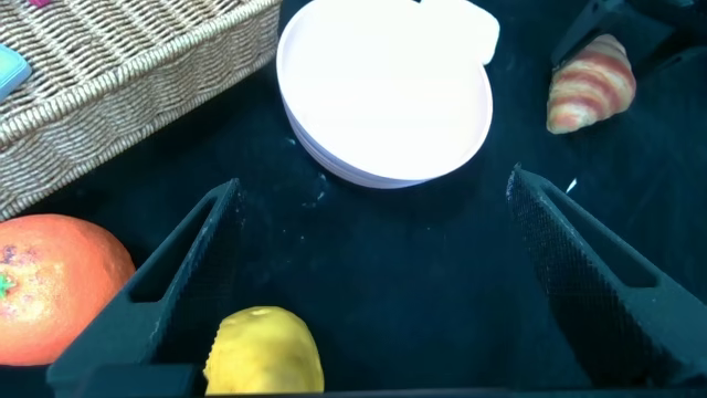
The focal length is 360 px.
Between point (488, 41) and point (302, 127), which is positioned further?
point (488, 41)

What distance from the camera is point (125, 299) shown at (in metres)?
0.071

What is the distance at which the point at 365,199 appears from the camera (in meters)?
0.278

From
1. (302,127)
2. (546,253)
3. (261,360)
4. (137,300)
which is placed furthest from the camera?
(302,127)

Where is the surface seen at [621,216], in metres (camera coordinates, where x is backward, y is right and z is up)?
(-0.339, 0.264, -0.018)

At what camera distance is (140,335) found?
6.4 centimetres

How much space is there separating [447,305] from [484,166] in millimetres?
130

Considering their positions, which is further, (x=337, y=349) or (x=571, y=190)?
(x=571, y=190)

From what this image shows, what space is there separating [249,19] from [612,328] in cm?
25.2

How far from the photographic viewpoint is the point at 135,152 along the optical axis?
0.246m

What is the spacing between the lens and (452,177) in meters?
0.305

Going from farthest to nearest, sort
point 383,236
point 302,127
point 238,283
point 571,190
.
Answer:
1. point 571,190
2. point 383,236
3. point 238,283
4. point 302,127

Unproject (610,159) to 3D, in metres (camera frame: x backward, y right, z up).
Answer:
(-0.362, 0.270, 0.039)

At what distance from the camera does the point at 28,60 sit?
0.794ft

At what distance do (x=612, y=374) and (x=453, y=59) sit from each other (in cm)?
23.5

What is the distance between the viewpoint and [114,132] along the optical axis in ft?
0.743

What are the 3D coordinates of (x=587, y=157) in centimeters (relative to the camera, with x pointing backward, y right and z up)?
(-35.5, 24.1, 4.0)

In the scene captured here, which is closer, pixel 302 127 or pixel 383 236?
pixel 302 127

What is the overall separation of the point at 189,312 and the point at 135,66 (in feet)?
0.578

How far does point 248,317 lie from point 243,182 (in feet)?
0.338

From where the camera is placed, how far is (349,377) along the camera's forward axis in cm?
22.9

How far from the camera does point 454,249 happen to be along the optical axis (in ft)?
0.923
